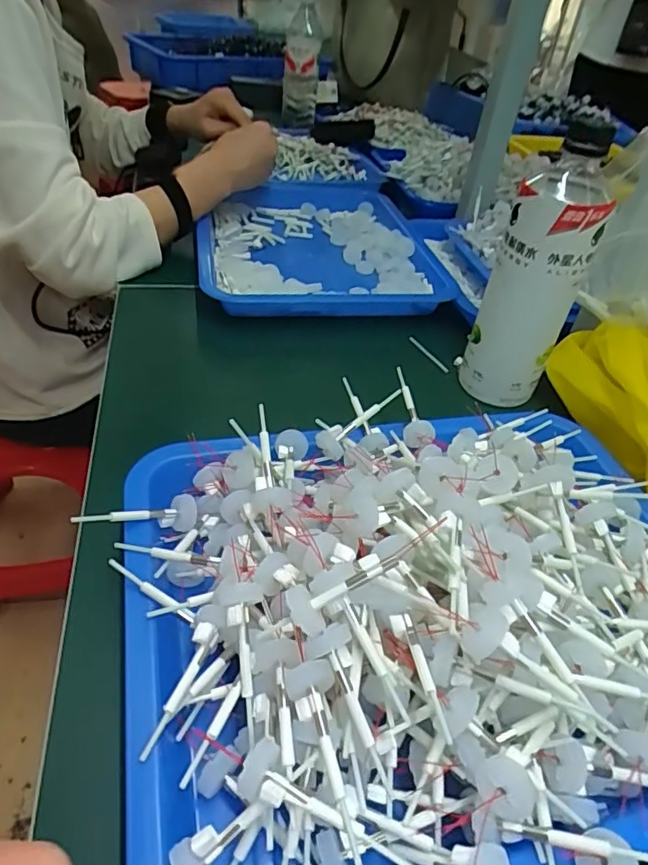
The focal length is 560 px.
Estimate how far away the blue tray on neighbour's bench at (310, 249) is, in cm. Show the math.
Edge pixels: (197, 277), (451, 279)
Actual size ≈ 30.7 cm
Apparent size = sqrt((451 - 197)^2 + (279 - 277)^2) = 254 px
Depth = focal length * actual size / apparent size = 560 * 30.7 / 254 = 67.7 cm
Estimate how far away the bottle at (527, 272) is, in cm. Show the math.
Edge pixels: (580, 169), (478, 401)
Actual size ≈ 19.8 cm
Apparent size = sqrt((580 - 478)^2 + (401 - 169)^2) = 253 px
Depth = focal length * actual size / apparent size = 560 * 19.8 / 253 = 43.8 cm
